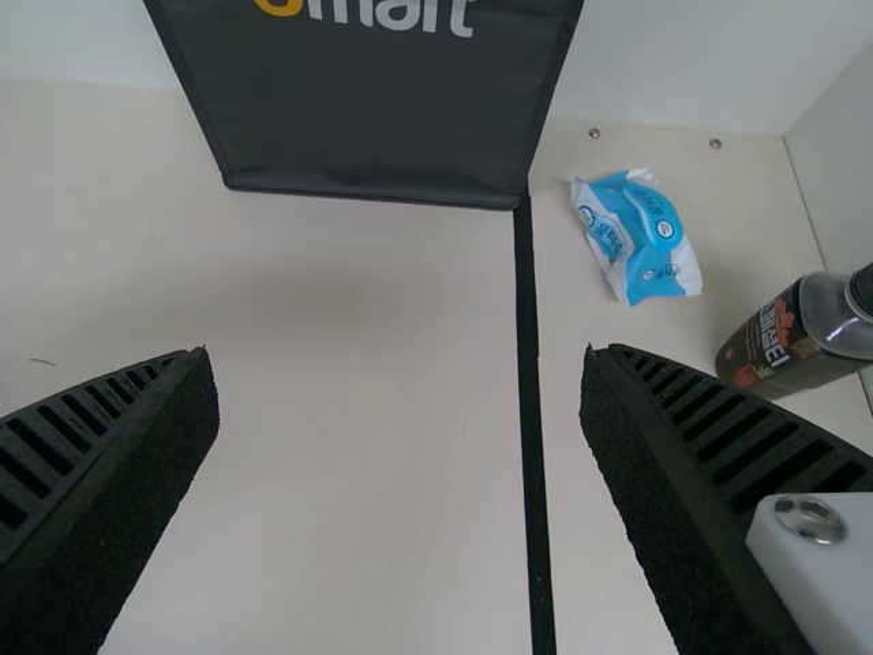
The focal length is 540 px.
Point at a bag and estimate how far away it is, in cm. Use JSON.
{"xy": [368, 115], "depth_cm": 44.2}
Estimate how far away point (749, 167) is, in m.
0.588
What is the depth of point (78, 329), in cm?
45.4
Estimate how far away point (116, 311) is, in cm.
46.3
